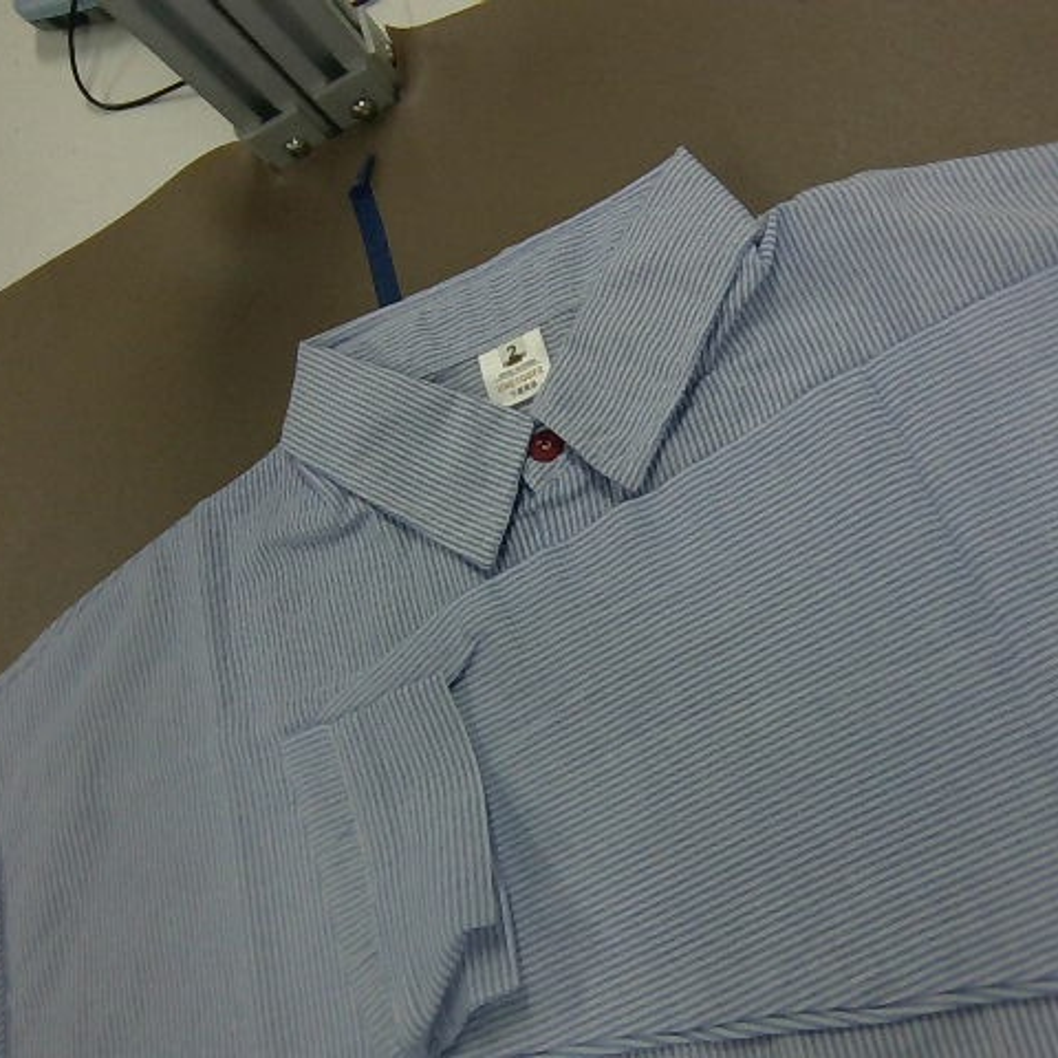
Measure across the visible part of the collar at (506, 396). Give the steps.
Physical span ≈ 15.6 cm
Endpoints: (342, 481), (730, 283)
Span in pixels = sqrt((730 - 342)^2 + (481 - 283)^2) = 436 px
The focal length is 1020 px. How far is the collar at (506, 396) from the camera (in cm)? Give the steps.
Depth = focal length * physical span / span in pixels = 1020 * 15.6 / 436 = 36.5 cm
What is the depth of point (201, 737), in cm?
37.1
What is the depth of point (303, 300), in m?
0.414
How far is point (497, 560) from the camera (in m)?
0.349
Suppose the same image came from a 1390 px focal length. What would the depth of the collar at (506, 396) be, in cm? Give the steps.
Depth = focal length * physical span / span in pixels = 1390 * 15.6 / 436 = 49.7 cm
